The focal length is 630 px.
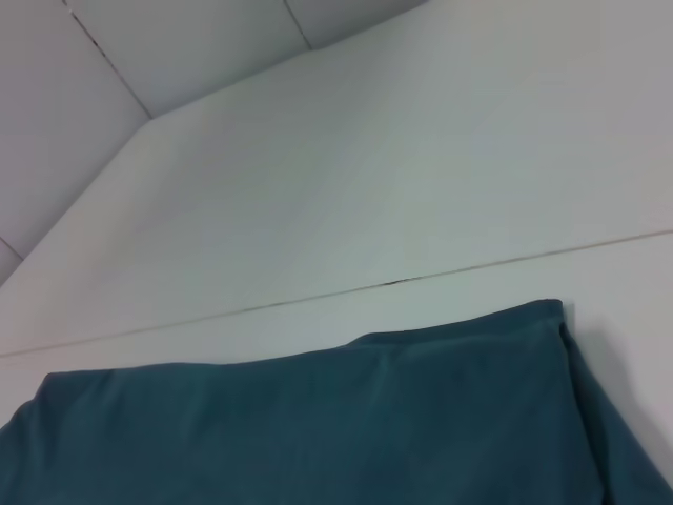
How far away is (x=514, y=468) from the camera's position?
0.968 ft

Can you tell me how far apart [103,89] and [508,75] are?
2.660 ft

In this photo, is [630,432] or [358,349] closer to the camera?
[630,432]

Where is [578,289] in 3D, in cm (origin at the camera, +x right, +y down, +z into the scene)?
(13.6, 2.0, 36.9)

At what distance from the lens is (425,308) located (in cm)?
42.5

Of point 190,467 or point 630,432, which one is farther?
point 190,467

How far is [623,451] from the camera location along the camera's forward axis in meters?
0.27

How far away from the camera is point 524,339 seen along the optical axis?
12.98 inches

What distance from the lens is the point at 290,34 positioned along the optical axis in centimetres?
100.6

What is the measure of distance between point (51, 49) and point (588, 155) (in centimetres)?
95.0

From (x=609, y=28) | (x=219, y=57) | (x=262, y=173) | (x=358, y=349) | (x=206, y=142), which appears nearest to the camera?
(x=358, y=349)

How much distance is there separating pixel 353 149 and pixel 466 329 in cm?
32.9

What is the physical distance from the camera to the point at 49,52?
107.8 cm

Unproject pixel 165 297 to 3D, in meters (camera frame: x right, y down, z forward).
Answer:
(-0.177, 0.042, 0.638)

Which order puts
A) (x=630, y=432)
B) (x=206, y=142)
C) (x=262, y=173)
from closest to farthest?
1. (x=630, y=432)
2. (x=262, y=173)
3. (x=206, y=142)

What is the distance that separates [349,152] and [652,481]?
472mm

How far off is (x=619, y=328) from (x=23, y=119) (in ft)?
3.25

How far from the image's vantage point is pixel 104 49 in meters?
1.15

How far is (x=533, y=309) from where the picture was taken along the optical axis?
13.98 inches

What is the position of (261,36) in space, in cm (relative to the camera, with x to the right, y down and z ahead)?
(-13.0, -34.9, 102.3)

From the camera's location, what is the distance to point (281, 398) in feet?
1.41

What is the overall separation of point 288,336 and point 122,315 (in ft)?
0.84

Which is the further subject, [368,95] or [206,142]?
[206,142]
